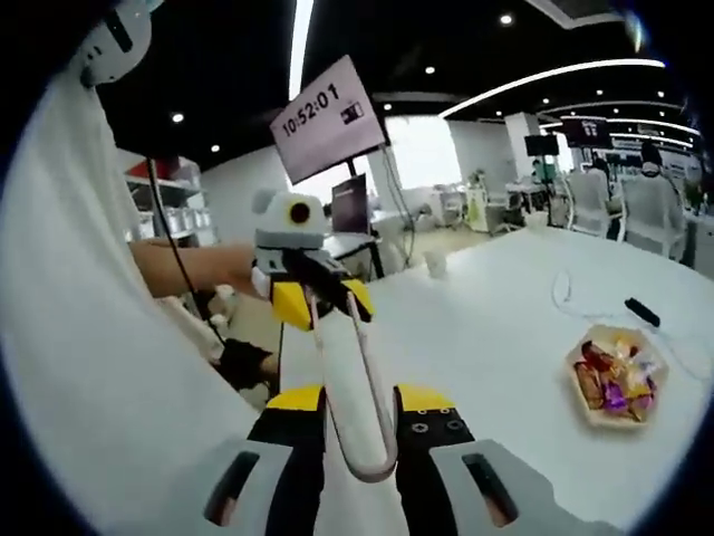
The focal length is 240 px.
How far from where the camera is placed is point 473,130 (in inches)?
176.00

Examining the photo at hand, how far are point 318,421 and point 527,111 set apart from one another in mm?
6685

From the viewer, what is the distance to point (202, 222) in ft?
7.696

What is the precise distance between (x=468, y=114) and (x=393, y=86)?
2488mm

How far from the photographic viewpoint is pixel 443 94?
10.677ft

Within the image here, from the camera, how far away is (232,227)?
3839 mm

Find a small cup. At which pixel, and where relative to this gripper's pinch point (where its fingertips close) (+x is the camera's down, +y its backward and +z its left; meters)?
(436, 262), offset (-0.095, -0.528, -0.206)

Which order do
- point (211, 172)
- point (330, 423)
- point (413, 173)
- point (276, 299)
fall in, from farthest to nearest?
point (413, 173) > point (211, 172) > point (330, 423) > point (276, 299)

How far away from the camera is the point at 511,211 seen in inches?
118.02

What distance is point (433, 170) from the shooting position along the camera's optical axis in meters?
4.658

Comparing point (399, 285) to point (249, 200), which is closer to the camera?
point (399, 285)

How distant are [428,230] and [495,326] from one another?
4.433m

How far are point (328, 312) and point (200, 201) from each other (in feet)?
10.529

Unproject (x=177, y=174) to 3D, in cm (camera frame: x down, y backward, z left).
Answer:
(-128.3, -210.1, 230.5)

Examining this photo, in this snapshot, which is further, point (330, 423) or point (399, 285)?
point (399, 285)

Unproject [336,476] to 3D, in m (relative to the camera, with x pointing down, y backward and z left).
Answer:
(0.238, -0.206, 0.029)

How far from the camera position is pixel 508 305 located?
43.7 centimetres

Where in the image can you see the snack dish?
[617,377]

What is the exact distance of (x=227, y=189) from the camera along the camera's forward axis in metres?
3.676
